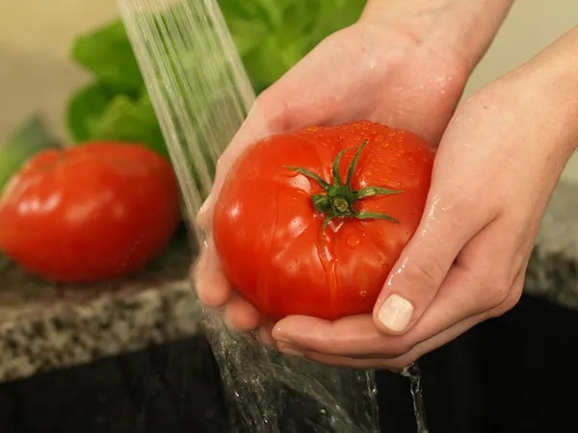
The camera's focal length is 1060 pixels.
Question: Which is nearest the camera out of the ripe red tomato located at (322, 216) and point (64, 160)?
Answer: ripe red tomato located at (322, 216)

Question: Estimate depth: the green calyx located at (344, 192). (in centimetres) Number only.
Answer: 40.8

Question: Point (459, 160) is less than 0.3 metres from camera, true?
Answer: No.

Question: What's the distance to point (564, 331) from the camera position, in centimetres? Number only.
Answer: 57.3

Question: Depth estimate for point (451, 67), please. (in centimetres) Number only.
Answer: 53.1

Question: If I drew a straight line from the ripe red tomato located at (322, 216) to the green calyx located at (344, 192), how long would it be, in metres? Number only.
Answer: 0.013

